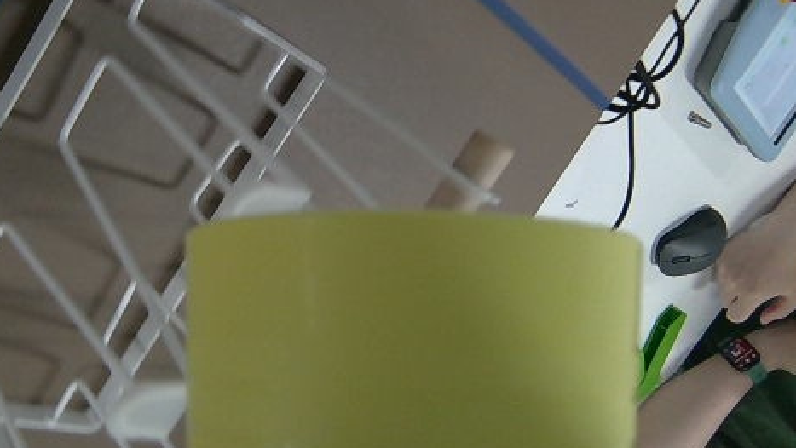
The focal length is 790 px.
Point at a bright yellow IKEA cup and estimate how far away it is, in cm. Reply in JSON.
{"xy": [411, 379], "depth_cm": 10.7}
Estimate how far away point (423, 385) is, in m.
0.11
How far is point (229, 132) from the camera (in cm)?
38.6
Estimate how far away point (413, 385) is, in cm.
10.7
